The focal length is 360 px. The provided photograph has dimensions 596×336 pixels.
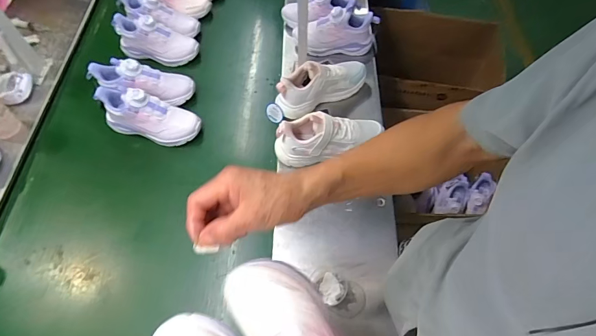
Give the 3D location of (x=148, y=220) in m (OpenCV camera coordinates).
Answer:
(-0.318, 0.113, 0.767)

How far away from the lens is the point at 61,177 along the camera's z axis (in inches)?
32.37

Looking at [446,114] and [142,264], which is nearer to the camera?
[446,114]

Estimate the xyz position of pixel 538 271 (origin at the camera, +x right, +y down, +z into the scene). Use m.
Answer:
(0.173, 0.074, 0.259)

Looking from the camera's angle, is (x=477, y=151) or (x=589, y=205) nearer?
(x=589, y=205)

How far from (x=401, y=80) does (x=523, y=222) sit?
104.7 cm

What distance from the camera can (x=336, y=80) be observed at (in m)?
0.83

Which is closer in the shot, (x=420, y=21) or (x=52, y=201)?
(x=52, y=201)

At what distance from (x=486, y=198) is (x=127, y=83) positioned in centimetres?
109.4

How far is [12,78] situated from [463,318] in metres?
1.07

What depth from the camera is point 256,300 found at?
0.37 m

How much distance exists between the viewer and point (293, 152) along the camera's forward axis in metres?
0.74

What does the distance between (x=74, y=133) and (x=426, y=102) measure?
1.12 m

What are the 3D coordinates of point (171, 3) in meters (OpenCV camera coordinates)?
(-0.368, -0.480, 1.052)

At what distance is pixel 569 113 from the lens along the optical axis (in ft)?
0.91

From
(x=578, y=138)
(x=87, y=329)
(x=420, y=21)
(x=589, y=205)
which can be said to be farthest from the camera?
(x=420, y=21)

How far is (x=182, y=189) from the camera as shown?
792 millimetres

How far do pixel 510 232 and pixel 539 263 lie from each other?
4.2 cm

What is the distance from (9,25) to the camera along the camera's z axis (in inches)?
32.26

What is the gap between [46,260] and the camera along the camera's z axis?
71.3cm

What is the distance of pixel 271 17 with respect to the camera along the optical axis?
124.8 centimetres

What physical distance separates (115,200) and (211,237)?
532mm

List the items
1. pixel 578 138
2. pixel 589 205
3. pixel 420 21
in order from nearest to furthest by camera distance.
1. pixel 589 205
2. pixel 578 138
3. pixel 420 21
